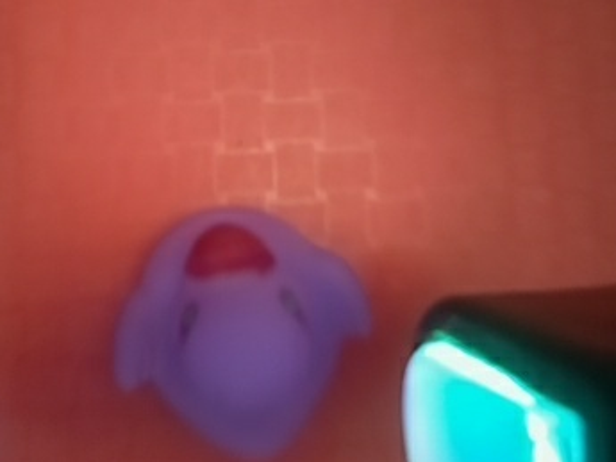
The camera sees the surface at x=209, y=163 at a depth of 0.11 meters.
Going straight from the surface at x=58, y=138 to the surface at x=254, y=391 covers 0.06 meters.
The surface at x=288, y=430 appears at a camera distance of 0.11 meters.
